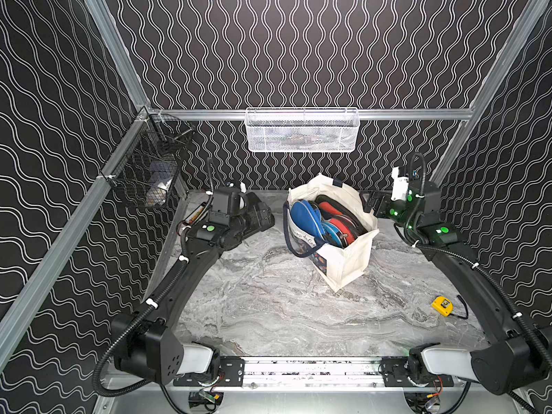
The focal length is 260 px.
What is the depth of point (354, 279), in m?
0.941
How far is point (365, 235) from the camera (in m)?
0.768
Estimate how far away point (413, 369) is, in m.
0.678
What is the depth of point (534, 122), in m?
0.713
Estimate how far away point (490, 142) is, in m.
0.888
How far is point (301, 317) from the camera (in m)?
0.865
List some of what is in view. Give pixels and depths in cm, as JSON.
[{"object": "teal paddle case", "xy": [332, 236], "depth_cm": 84.8}, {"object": "red paddle case", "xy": [348, 223], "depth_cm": 88.3}, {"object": "royal blue paddle case", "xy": [304, 212], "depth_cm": 85.9}, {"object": "yellow tape measure", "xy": [440, 305], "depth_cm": 85.3}]
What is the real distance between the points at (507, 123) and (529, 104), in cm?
9.2
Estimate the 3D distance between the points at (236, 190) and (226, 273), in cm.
44.9
